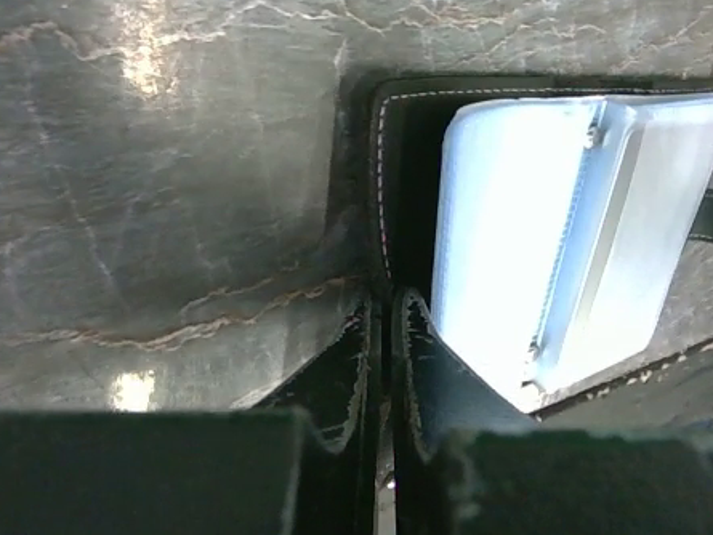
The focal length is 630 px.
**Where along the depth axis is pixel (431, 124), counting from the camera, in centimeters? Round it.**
14 centimeters

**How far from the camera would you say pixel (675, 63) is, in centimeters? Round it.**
18 centimeters

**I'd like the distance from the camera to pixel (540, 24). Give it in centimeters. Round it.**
14 centimeters

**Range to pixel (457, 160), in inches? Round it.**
5 inches

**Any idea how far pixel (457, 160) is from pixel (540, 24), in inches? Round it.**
2 inches

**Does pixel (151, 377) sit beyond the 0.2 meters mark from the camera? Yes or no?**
No

